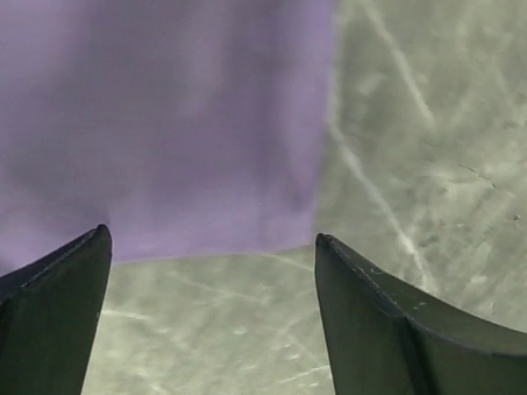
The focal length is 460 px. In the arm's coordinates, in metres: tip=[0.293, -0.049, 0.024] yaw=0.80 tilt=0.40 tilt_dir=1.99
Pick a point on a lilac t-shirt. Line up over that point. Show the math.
Lilac t-shirt: at (75, 68)
Going straight down, the gripper lands at: (206, 214)
Error right in the picture: about -0.037 m
Error up in the picture: about 0.055 m
Picture right, in the arm's axes = (cos(yaw), sin(yaw)) = (cos(0.80), sin(0.80)) = (0.697, 0.717)
Picture up, in the arm's axes = (-sin(yaw), cos(yaw)) = (-0.717, 0.697)
Move = error right * picture right + error up * picture up = -0.037 * (0.697, 0.717) + 0.055 * (-0.717, 0.697) = (-0.065, 0.012) m
New position = tip + move = (0.293, -0.049) + (-0.065, 0.012) = (0.228, -0.037) m
Distance to move = sqrt((-0.065)^2 + 0.012^2) = 0.066 m
Already lined up (within 0.02 m)? 0.066 >= 0.02, so no
